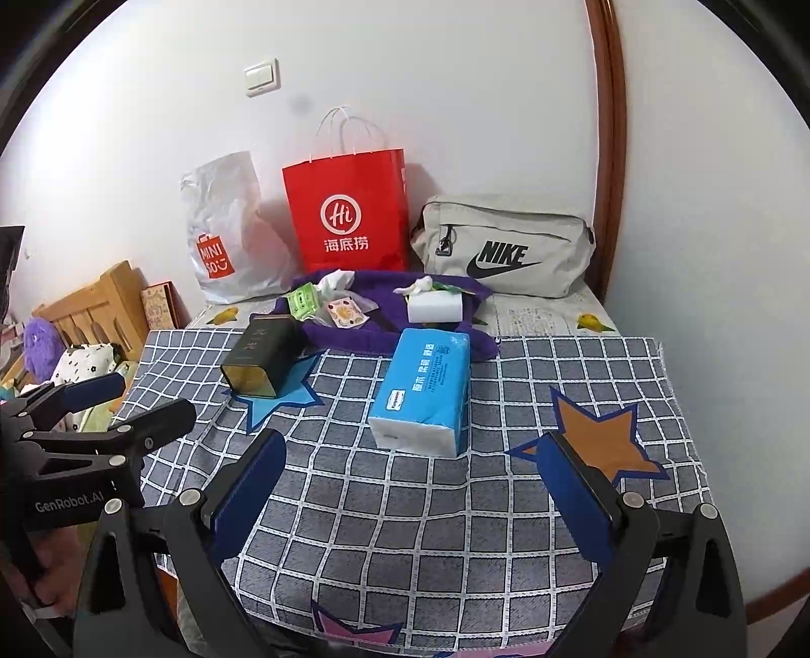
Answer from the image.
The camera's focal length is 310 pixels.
I'm trying to tell which is farther from the camera, the tissue pack at (417, 407) or the red bag at (347, 202).
Options: the red bag | the tissue pack

the red bag

Does a 40 mm opening suffice to grasp the tissue pack at (417, 407) across its width?
Options: No | Yes

No

Need depth of the beige Nike bag at (516, 245) from the camera.
Options: 542 mm | 158 mm | 85 mm | 293 mm

542 mm

